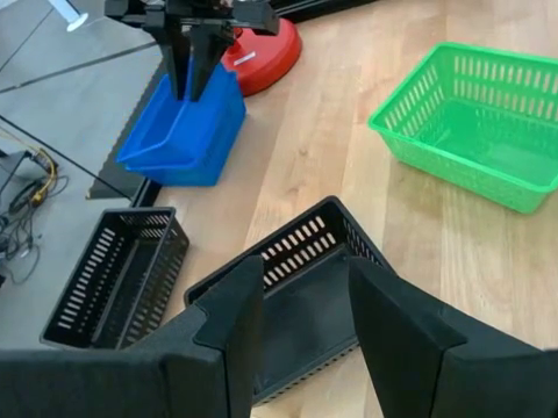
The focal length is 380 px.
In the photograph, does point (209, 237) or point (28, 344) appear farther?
point (28, 344)

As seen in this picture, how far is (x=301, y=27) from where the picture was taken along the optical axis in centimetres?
56.9

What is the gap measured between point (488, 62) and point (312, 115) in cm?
19.2

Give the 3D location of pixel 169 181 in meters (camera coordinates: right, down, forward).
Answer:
(-0.139, -0.034, 0.473)

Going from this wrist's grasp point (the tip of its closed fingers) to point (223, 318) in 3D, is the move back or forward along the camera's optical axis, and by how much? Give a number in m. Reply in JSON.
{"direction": "back", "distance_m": 0.040}

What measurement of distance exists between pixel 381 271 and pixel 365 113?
355mm

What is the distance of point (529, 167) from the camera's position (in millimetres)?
307

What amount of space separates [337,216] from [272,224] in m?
0.09

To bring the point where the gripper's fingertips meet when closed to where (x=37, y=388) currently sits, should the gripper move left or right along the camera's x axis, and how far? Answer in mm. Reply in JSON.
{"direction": "left", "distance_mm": 32}

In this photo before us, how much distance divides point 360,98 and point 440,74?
0.315ft

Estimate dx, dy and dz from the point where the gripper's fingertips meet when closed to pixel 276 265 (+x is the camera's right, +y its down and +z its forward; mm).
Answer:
(-11, 30, 223)

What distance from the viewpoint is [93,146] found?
239.5 centimetres

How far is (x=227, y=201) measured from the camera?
17.18 inches

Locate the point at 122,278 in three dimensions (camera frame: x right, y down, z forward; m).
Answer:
(-0.182, 0.080, 0.433)

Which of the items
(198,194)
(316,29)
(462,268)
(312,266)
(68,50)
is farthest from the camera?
(68,50)

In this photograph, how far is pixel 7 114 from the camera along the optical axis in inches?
132.74

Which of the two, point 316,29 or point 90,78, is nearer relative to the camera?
point 316,29

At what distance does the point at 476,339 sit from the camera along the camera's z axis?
0.06m

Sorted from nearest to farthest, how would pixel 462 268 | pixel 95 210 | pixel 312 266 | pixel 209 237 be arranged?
pixel 462 268
pixel 312 266
pixel 209 237
pixel 95 210

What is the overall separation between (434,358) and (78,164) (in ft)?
8.70

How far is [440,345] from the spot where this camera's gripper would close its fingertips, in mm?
53

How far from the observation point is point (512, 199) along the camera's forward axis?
0.28m

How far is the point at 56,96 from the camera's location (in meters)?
3.12

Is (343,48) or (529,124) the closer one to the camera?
(529,124)

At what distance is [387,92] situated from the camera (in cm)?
42.2

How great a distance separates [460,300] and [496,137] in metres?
0.15

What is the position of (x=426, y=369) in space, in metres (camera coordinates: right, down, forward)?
(0.025, 0.027, 0.063)
